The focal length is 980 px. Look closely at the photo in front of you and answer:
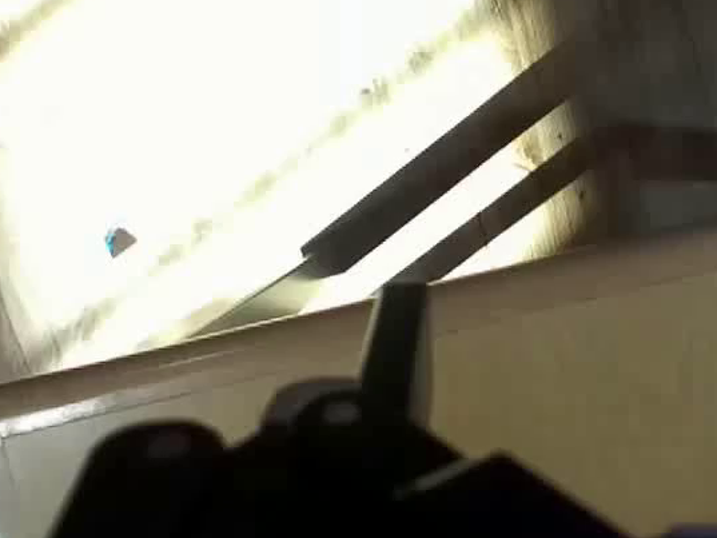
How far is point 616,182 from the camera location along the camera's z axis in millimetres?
1280

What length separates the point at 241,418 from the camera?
1.774 feet

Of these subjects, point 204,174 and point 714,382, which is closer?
point 714,382

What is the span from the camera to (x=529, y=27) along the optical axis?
4.180ft

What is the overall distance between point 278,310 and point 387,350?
1234 mm

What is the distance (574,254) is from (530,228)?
0.783m

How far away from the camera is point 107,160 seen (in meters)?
1.362

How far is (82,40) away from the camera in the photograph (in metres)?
1.346

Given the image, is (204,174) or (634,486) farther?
(204,174)

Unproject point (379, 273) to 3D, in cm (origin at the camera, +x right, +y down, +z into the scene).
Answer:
(3.1, 0.5, 133.9)

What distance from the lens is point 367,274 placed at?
1.340 metres

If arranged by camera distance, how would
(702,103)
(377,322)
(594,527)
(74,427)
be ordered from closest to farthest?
1. (594,527)
2. (377,322)
3. (74,427)
4. (702,103)

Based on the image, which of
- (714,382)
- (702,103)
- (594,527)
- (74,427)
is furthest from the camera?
(702,103)

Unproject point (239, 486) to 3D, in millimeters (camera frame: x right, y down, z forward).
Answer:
(-13, 24, 114)

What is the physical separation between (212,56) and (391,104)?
24.2cm

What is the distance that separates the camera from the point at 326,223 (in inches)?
52.66

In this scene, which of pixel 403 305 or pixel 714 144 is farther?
pixel 714 144

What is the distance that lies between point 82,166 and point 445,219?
0.484 m

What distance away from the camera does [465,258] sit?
1.317m

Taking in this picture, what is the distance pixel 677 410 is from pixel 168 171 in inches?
37.82

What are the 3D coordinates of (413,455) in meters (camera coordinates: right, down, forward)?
(0.006, 0.020, 0.108)

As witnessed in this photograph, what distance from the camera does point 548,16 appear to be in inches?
49.97

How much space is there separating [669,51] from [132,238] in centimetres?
75.9
